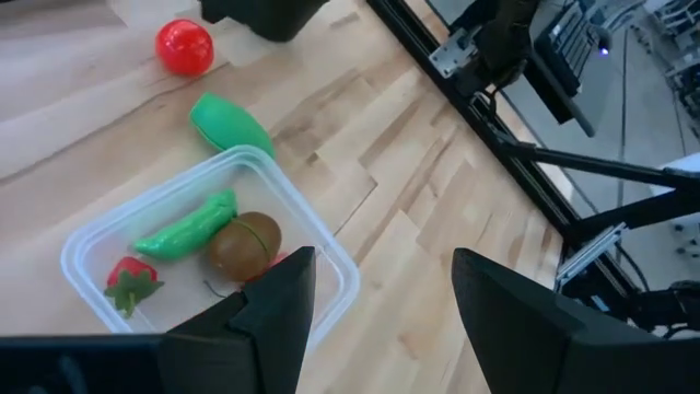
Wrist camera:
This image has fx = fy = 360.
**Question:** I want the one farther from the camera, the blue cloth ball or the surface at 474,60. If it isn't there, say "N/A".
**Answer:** N/A

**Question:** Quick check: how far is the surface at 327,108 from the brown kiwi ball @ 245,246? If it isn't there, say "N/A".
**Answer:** 24.7cm.

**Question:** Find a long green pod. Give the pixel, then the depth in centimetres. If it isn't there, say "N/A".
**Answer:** 187,223, 29.6cm

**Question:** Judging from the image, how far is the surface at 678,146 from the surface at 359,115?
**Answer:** 497.8cm.

